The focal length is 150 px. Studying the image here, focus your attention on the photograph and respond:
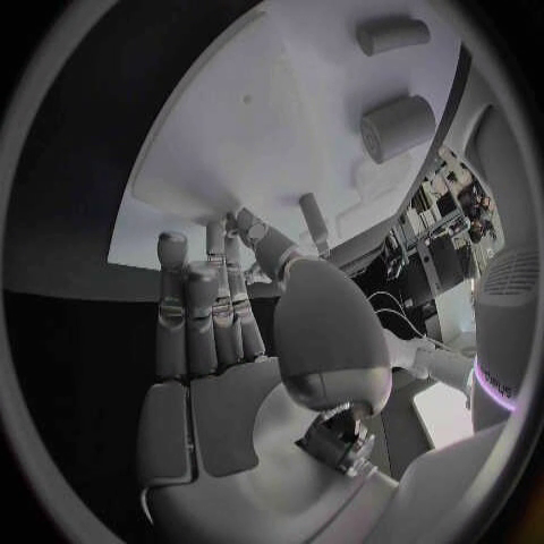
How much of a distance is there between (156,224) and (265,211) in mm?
111

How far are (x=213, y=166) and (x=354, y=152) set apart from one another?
13.1 centimetres

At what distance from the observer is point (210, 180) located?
10.4 cm

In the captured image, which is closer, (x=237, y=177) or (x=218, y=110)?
(x=218, y=110)

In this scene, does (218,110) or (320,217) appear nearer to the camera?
(218,110)

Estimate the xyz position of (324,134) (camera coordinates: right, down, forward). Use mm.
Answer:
(45, -88, 99)

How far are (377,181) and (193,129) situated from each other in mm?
217

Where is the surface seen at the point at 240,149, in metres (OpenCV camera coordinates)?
(-0.019, -0.067, 0.091)

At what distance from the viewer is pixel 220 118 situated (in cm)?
6.8

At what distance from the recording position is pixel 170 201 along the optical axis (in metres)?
0.102

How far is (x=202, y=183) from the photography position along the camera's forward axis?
103 mm

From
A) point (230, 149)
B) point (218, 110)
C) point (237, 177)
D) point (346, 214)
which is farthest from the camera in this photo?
point (346, 214)

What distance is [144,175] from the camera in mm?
72

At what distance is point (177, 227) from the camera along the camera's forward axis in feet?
0.424

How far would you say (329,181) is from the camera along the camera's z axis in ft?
0.495

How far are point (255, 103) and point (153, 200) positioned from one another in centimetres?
9.0

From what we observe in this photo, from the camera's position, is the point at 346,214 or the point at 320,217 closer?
the point at 320,217

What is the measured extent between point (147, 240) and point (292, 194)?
0.155 metres

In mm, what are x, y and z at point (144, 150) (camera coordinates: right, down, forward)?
(-72, -56, 60)

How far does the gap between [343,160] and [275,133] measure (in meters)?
0.080

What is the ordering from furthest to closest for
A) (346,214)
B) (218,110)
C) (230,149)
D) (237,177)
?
(346,214)
(237,177)
(230,149)
(218,110)

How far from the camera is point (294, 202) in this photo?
16.6 cm

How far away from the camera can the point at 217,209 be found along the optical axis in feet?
0.438
